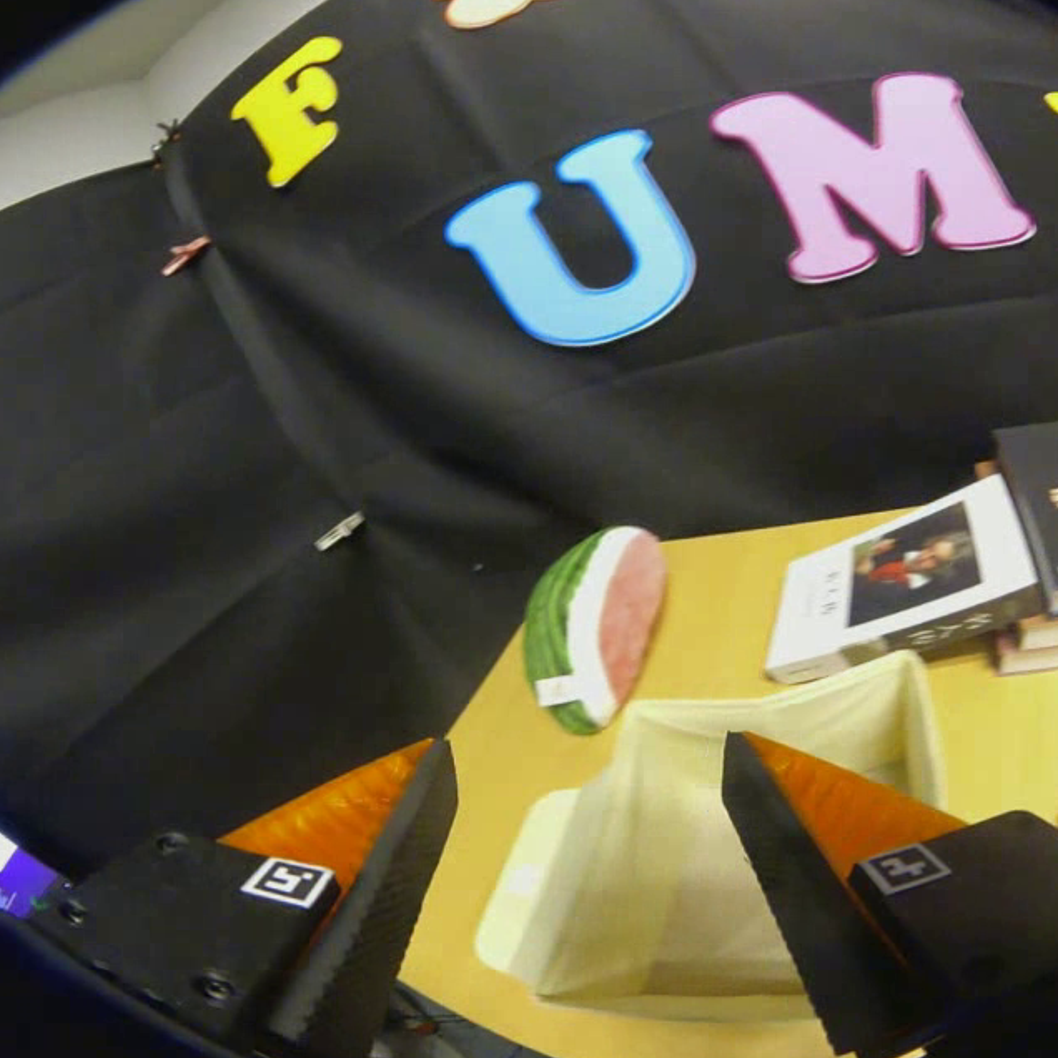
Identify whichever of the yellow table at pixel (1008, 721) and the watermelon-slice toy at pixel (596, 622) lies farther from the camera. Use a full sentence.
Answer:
Of the yellow table at pixel (1008, 721) and the watermelon-slice toy at pixel (596, 622), the more distant from the viewpoint is the watermelon-slice toy.
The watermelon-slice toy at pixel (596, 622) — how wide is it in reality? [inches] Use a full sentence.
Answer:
The watermelon-slice toy at pixel (596, 622) is approximately 6.1 inches in width.
